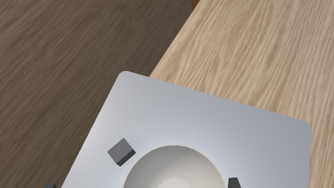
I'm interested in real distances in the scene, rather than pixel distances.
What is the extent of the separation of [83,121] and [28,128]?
28.5 cm

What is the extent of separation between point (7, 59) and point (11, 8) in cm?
12.4

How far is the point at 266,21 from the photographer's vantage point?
570 millimetres

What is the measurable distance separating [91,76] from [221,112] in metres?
0.616

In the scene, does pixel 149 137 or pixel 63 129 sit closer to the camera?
pixel 149 137

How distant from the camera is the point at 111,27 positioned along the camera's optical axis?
89.1 centimetres

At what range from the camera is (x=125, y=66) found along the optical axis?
1132 millimetres

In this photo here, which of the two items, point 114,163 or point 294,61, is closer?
point 114,163

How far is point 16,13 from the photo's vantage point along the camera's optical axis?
534mm

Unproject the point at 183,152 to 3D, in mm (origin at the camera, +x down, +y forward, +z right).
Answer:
(102, 394, 29)

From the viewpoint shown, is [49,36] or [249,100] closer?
[249,100]

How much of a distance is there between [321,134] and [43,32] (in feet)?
2.322

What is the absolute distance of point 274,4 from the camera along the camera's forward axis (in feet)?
1.952

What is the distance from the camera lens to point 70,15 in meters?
0.683

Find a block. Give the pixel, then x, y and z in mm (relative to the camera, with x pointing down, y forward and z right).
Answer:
(121, 152), at (104, 404, -81)

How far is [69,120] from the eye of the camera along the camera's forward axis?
903 millimetres

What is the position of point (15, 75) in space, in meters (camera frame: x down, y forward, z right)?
(-0.050, 0.601, -0.400)

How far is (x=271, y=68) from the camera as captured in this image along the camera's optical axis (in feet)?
1.667
